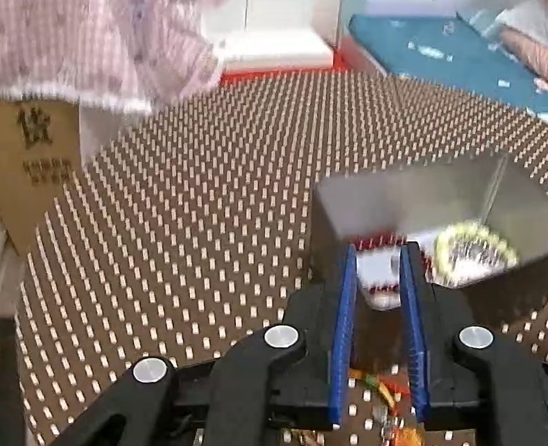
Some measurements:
Point <520, 333> appears at a camera distance of 0.230m.
Point <56, 8> appears at a camera distance of 0.729m.
Looking through the camera, point <232, 44> is about 1.417m away.
The distance from the camera to point <483, 28> is 1.454m.
The distance between the lens and point <235, 272> is 0.280m.
The range from the camera to point <492, 366> is 0.066m.
